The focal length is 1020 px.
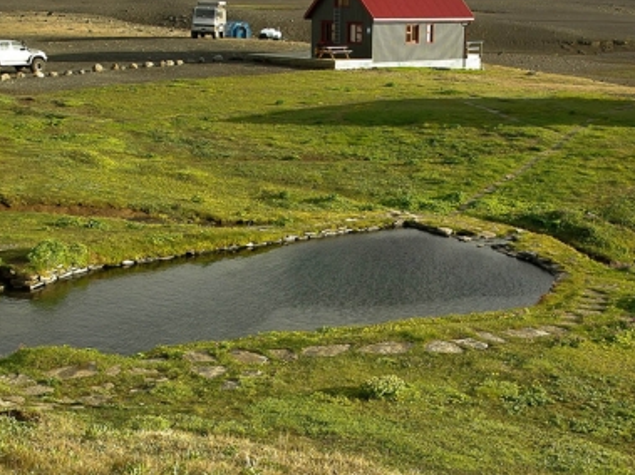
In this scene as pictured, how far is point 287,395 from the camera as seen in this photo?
17742 millimetres

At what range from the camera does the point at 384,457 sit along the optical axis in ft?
47.4

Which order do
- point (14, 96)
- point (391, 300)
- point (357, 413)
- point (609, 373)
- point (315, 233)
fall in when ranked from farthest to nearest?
point (14, 96), point (315, 233), point (391, 300), point (609, 373), point (357, 413)

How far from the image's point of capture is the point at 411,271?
28.9 metres

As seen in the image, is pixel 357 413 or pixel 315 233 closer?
pixel 357 413

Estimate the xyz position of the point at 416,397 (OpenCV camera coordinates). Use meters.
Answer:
(1.73, 2.80, 17.79)

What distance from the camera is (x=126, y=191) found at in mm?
35670

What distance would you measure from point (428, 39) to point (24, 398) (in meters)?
64.9

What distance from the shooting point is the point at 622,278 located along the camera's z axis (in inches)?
1105

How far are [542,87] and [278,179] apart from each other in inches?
1252

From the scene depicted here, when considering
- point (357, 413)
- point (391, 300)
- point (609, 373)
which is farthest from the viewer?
point (391, 300)

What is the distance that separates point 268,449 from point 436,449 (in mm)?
2693

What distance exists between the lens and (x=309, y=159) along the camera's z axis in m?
44.2

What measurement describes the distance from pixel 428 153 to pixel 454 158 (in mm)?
1524

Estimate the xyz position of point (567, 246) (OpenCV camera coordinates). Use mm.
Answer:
(7874, 290, 31935)

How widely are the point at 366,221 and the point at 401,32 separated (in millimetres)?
45173

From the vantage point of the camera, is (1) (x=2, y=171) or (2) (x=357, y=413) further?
(1) (x=2, y=171)

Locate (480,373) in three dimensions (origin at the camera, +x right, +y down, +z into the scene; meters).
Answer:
(3.11, 2.61, 19.43)

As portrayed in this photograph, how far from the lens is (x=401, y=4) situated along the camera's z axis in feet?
251

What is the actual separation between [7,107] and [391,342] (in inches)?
1452

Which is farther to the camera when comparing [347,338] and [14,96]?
[14,96]

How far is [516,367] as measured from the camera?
19.8 meters

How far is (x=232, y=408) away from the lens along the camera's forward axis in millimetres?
16958
